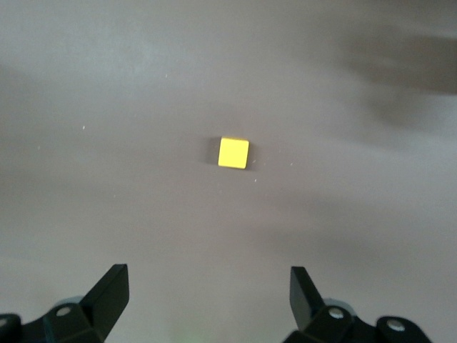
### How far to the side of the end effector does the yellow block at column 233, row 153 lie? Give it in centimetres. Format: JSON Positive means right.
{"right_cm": 2}

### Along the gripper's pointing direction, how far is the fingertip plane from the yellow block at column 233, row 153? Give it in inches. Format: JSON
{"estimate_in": 14}

